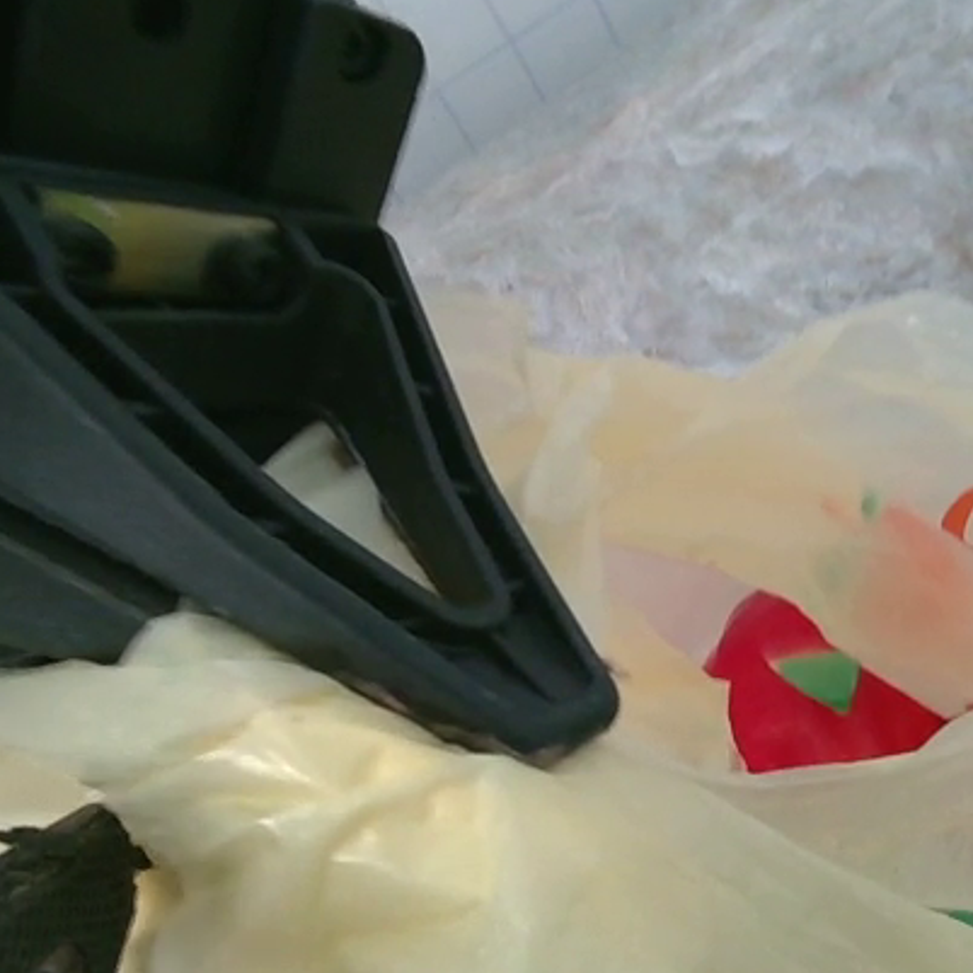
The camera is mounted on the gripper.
Scanning the camera image from right to left, does the red fruit at 807,707 show up later than the gripper?
no
To push the red fruit at 807,707 off the nearer of the photo's left and right edges, which side of it do I poke, right or left?
left
